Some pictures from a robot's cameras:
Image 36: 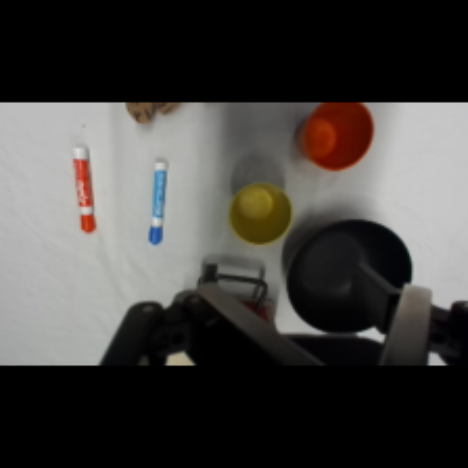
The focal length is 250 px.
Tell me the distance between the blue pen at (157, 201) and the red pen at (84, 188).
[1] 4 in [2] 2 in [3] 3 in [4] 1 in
1
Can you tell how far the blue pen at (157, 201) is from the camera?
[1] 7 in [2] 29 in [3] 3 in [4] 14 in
4
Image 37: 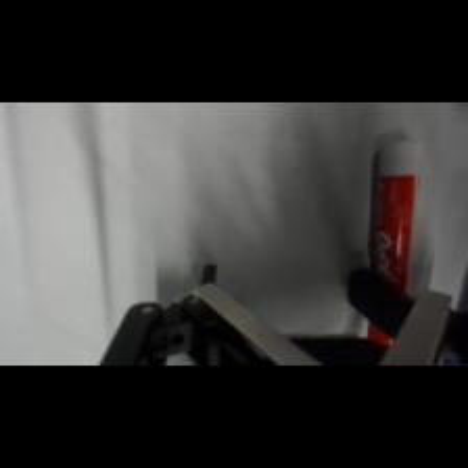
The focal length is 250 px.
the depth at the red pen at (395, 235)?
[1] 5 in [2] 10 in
1
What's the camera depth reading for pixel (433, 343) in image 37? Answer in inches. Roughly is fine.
3 in
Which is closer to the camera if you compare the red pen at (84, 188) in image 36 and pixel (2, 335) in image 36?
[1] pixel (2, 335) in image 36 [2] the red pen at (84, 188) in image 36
2
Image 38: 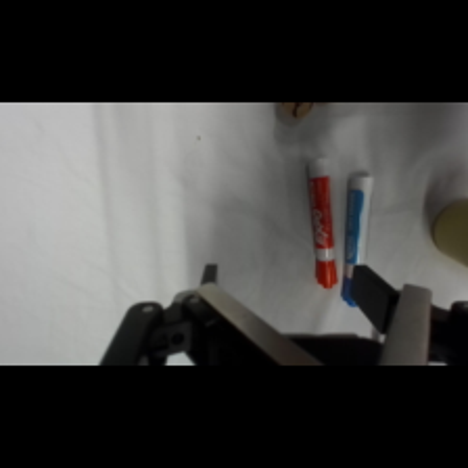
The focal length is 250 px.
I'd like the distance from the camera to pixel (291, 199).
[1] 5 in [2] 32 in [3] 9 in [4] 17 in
3
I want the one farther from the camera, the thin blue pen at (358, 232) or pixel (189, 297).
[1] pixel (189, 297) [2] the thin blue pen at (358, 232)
2
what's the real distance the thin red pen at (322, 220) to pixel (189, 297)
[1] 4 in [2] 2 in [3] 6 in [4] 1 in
3
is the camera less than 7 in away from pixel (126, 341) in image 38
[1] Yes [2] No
1
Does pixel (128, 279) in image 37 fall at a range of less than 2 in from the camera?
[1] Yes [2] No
2
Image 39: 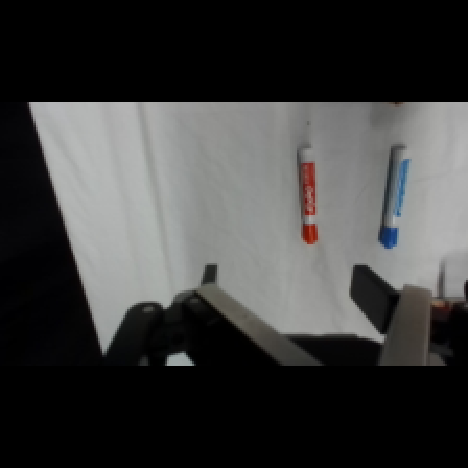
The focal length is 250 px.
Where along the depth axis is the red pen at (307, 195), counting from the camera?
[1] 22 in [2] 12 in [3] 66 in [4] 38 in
2
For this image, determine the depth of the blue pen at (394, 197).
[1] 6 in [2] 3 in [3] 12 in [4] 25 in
3
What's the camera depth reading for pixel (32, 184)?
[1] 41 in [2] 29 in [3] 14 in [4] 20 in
3
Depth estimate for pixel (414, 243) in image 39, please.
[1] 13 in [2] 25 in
1
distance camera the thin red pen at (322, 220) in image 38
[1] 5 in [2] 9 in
2
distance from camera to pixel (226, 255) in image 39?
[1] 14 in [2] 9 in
1
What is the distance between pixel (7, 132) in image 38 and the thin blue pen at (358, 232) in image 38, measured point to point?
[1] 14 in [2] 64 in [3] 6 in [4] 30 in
1
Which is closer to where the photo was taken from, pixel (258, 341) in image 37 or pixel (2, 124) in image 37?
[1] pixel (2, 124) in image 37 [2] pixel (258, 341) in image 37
2
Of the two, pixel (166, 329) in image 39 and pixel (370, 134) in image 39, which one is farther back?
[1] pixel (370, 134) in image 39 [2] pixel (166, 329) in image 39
1
